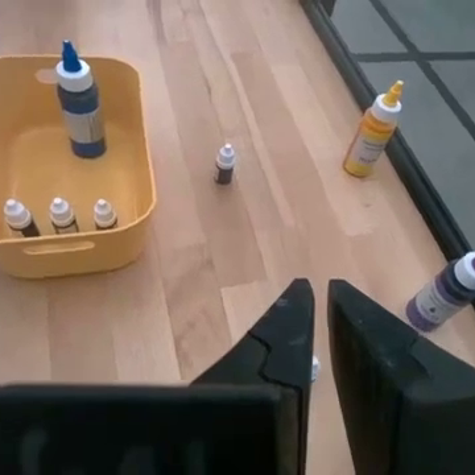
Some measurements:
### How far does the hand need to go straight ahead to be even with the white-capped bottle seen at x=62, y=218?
23.9 centimetres

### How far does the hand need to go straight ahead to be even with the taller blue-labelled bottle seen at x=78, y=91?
29.6 centimetres

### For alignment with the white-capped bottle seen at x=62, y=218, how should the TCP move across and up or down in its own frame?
Left by 18.4 centimetres; down by 5.4 centimetres

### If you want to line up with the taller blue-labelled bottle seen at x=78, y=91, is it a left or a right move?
Left

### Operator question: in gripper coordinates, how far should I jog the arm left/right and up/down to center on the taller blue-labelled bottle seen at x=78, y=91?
Left by 18.1 centimetres; up by 4.3 centimetres

